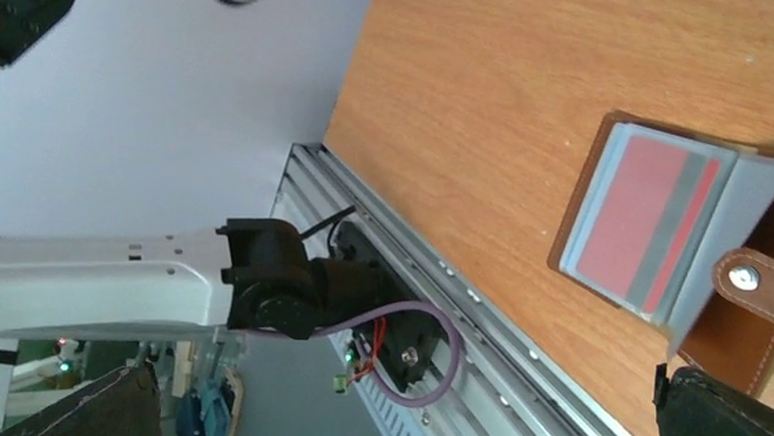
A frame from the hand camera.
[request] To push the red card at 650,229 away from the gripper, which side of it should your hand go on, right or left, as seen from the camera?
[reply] Left.
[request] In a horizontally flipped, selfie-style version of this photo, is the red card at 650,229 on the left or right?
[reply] Left.
